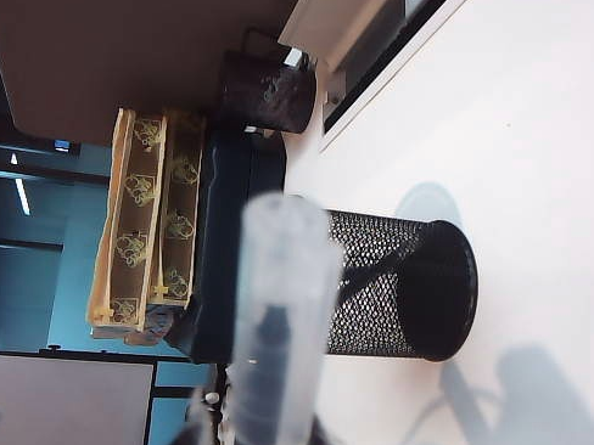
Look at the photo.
> Can you tell how far the spot at (172,369) is from the camera?
a: 115.4in
b: 192.9in
a
> Depth reading at the spot at (21,258)?
a: 183.1in
b: 88.3in
a
> The spot at (163,360) is it farther from camera than the spot at (427,286)?
a: No
b: Yes
b
> Depth to the spot at (326,9), please.
a: 4.5in
b: 20.1in
c: 9.5in
d: 2.1in
b
> Which is closer: the spot at (398,264), the spot at (118,44)?
a: the spot at (398,264)
b: the spot at (118,44)
a
